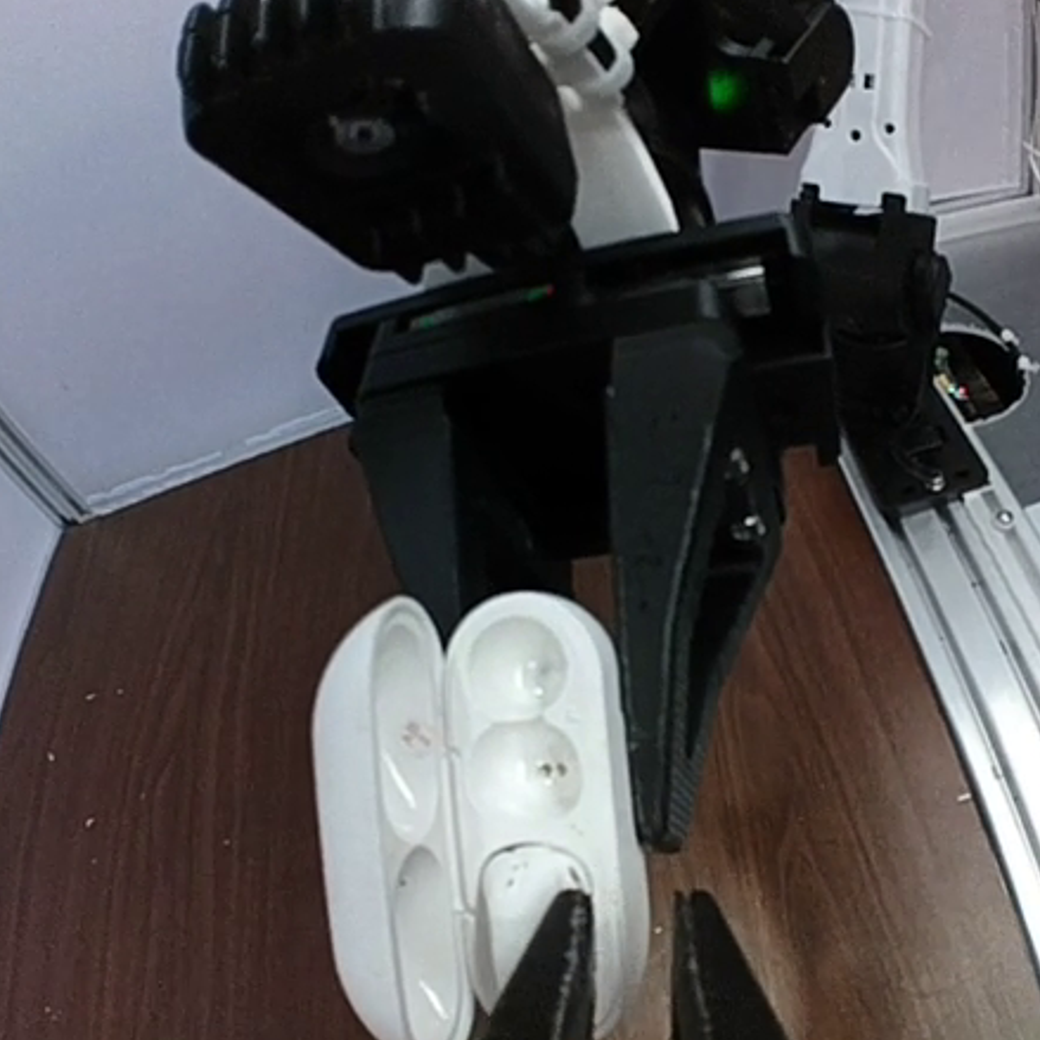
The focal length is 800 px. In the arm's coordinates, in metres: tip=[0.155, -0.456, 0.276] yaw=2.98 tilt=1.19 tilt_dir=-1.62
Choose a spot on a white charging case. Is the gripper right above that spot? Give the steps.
White charging case: at (470, 761)
Going straight down, the gripper lands at: (640, 931)
Gap right in the picture: about -0.022 m
Gap up in the picture: about 0.023 m
Picture right, in the arm's axes = (cos(yaw), sin(yaw)) = (cos(2.98), sin(2.98)) = (-0.987, 0.161)
Picture up, in the arm's axes = (-sin(yaw), cos(yaw)) = (-0.161, -0.987)
Move = gap right * picture right + gap up * picture up = -0.022 * (-0.987, 0.161) + 0.023 * (-0.161, -0.987) = (0.018, -0.026) m
New position = tip + move = (0.155, -0.456) + (0.018, -0.026) = (0.173, -0.482) m
Length of the move = sqrt(0.018^2 + (-0.026)^2) = 0.032 m
Lined up (within 0.02 m)? 0.032 >= 0.02, so no
